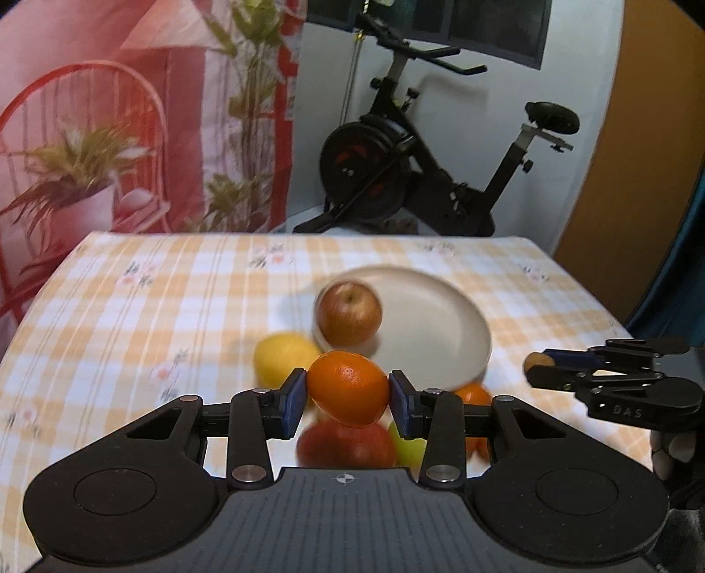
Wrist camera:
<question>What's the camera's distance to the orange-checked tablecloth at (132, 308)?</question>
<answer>336 mm</answer>
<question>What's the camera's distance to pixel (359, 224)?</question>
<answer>1596 mm</answer>
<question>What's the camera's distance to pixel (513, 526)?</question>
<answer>41 mm</answer>
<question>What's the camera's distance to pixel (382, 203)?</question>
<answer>1420 mm</answer>
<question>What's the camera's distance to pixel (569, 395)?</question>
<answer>310 mm</answer>
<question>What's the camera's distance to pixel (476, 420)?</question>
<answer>95 mm</answer>
